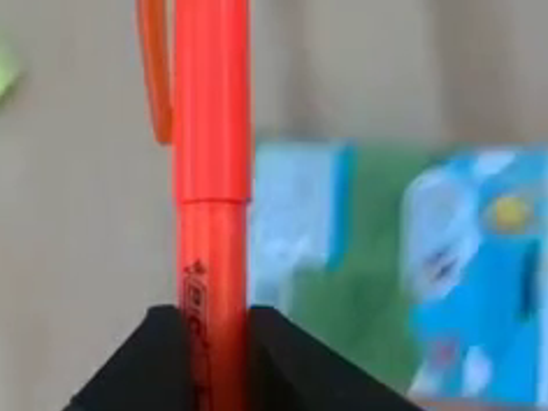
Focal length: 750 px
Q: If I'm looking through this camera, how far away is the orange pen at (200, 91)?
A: About 9.5 centimeters
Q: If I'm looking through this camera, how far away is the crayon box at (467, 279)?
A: About 21.5 centimeters
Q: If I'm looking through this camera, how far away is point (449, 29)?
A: About 25.1 centimeters
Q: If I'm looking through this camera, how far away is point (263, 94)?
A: About 25.6 centimeters
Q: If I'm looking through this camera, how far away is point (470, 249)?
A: About 21.6 centimeters
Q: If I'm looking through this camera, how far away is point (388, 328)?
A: About 21.7 centimeters
